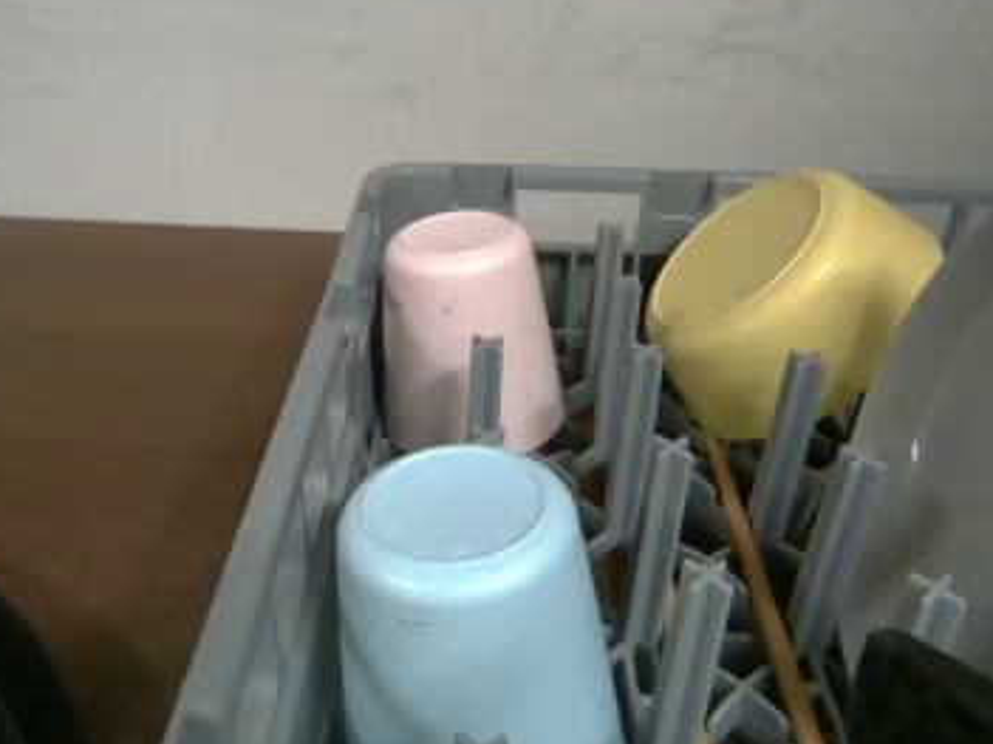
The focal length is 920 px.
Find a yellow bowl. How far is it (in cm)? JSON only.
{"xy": [799, 270], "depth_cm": 33.2}
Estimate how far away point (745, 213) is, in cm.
38.0
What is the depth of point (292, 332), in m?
0.517
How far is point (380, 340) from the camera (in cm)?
38.1
